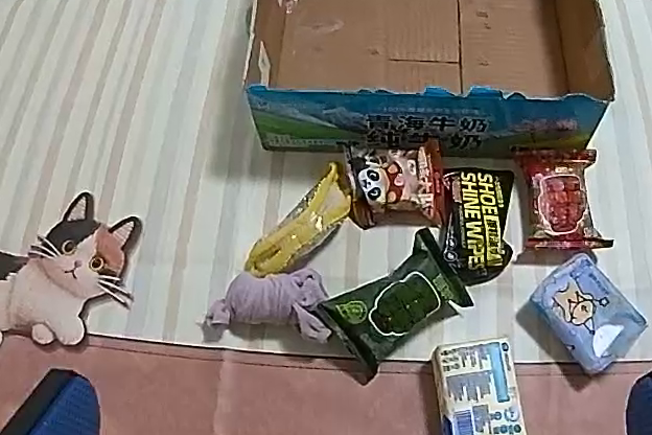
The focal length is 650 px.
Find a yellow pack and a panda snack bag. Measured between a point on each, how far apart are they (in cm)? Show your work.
Yellow pack: pixel (300, 221), depth ≈ 56.2 cm
Panda snack bag: pixel (394, 187), depth ≈ 57.9 cm
Offset in the image plane ≈ 8.8 cm
Depth offset = 57.9 - 56.2 = 1.7 cm
Straight-line distance = √(offset in the image plane² + depth offset²) = √(8.8² + 1.7²) = 9.0 cm
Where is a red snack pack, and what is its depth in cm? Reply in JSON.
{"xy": [560, 198], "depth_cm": 58.1}
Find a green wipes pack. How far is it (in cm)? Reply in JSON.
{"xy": [394, 305], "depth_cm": 51.6}
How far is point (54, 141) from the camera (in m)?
0.652
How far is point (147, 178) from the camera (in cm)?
62.9
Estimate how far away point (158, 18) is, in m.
0.730
